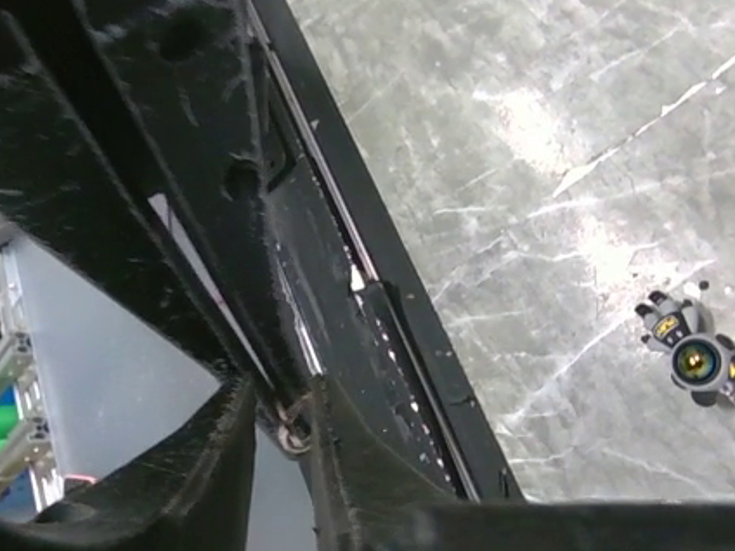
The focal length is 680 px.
please estimate depth for the spot at (167, 302)
(in cm) Use a full sentence. Seen from the camera, the spot at (167, 302) lies at a depth of 13.0 centimetres.
If you stretched a string from the spot at (723, 200) straight to the spot at (701, 387), how long would it be, in cm? Use a full sentence. In the real scene, the spot at (723, 200) and the spot at (701, 387) are separated by 9.1 centimetres, point to point.
What's the distance from my viewpoint to the spot at (657, 295), in cm? Use a full sentence. The spot at (657, 295) appears at a camera distance of 34.9 centimetres.
